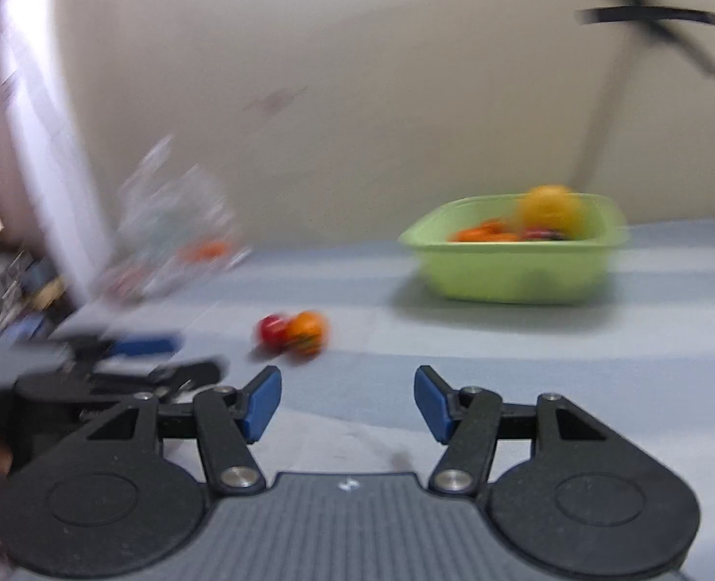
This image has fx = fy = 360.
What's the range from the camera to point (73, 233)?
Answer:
Maybe 576 millimetres.
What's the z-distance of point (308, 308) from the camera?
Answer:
It's roughly 322 millimetres from the lens.
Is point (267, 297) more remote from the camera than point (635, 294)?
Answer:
yep
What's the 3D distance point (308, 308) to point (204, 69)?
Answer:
About 392 millimetres.
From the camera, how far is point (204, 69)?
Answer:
Depth: 414 millimetres.
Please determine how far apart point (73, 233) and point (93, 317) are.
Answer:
About 299 millimetres.
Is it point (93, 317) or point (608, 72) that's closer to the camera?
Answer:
The closer one is point (608, 72).
